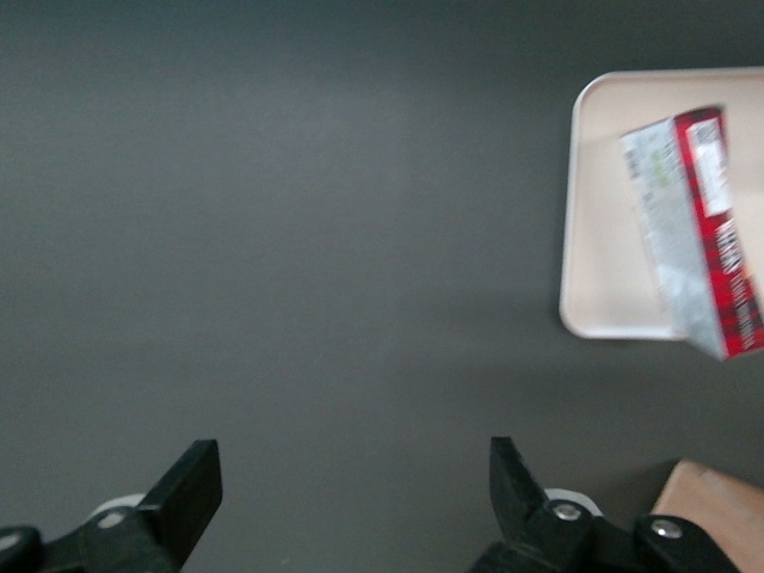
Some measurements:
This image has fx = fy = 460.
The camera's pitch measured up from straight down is 12 deg.
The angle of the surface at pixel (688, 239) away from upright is 6 deg.
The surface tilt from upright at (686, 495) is 1 deg.
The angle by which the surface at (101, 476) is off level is 0 deg.
